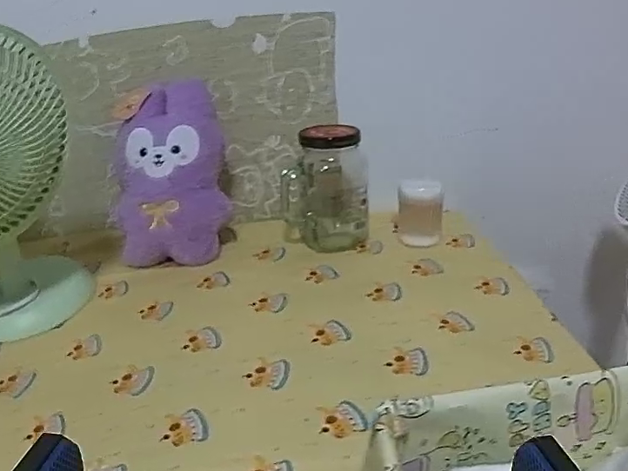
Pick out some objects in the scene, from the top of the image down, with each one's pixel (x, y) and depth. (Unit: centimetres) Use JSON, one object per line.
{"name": "glass jar", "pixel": [324, 196], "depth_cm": 60.6}
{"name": "white candle", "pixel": [420, 202], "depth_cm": 60.9}
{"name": "purple plush toy", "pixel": [170, 204], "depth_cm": 59.1}

